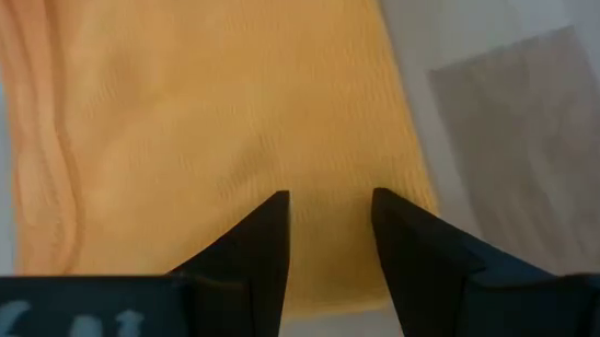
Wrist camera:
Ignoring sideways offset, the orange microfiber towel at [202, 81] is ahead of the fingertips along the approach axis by 4 cm.
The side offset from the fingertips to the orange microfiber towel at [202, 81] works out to 5 cm left.
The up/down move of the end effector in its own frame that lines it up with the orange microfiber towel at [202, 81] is 3 cm up.
